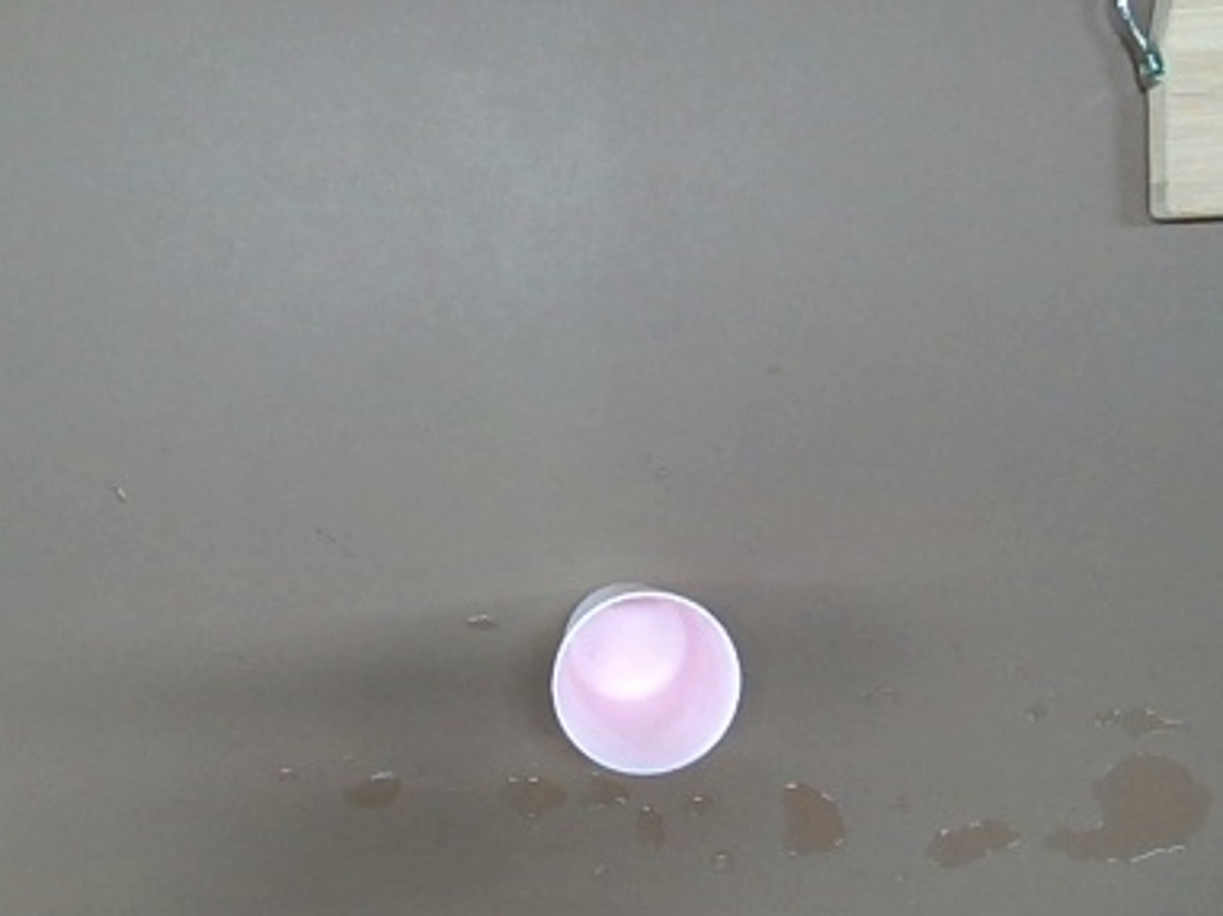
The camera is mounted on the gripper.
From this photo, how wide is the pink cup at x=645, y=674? 0.082 metres
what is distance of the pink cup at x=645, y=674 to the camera 0.581 metres
